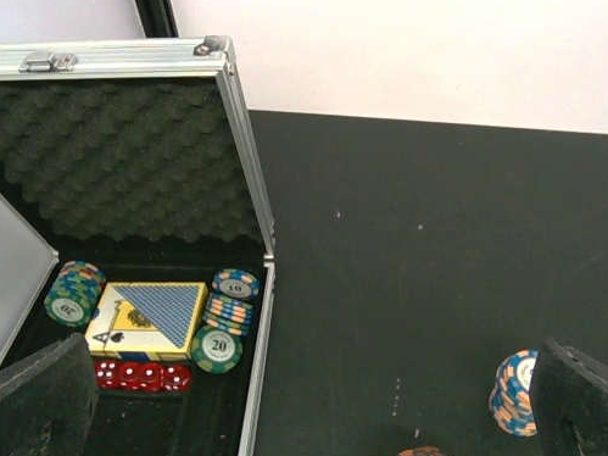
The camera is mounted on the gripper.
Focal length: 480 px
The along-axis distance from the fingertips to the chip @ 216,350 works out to 0.213 metres.
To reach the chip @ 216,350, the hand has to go left.
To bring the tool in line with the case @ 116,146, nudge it left.
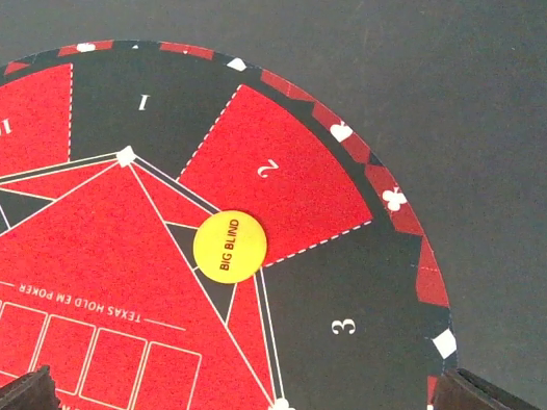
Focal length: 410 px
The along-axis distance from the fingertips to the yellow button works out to 0.172 metres.
